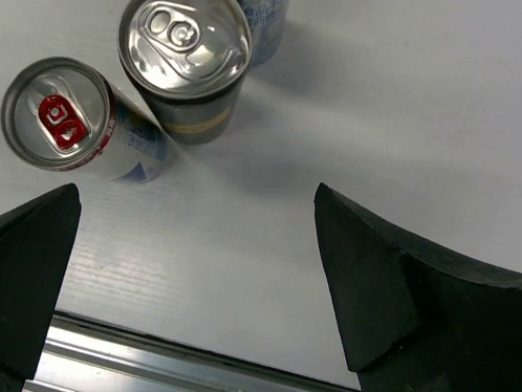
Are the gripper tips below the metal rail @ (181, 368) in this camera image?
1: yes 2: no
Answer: 2
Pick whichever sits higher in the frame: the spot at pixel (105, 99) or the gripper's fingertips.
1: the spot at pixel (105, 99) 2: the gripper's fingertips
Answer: 1
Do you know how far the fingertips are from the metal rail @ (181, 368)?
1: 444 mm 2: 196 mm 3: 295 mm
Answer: 2
